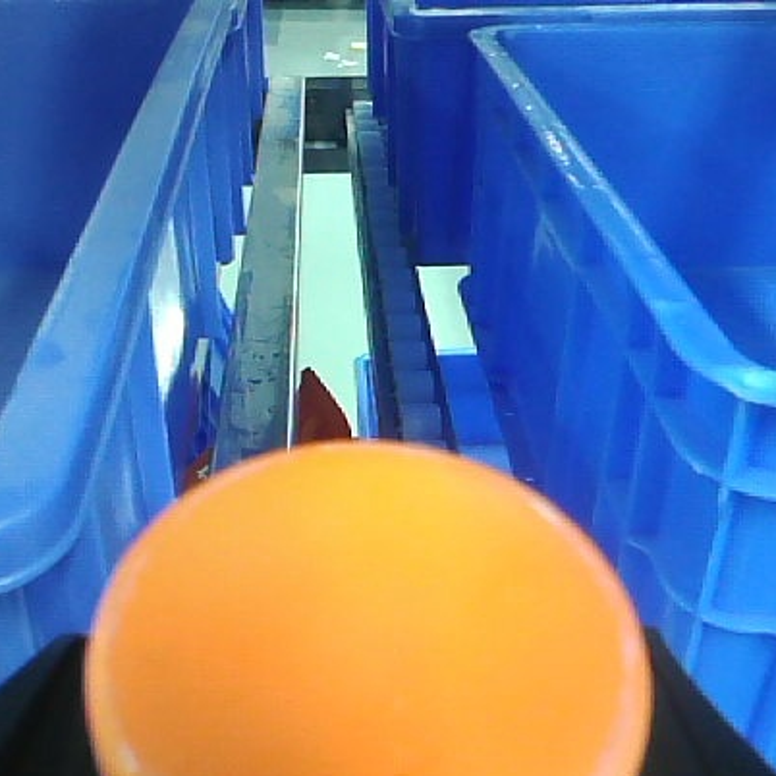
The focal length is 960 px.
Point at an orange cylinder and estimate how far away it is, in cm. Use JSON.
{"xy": [369, 636], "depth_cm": 7.9}
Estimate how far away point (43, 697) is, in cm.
9.4
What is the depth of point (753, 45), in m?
0.542
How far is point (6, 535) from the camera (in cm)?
16.3
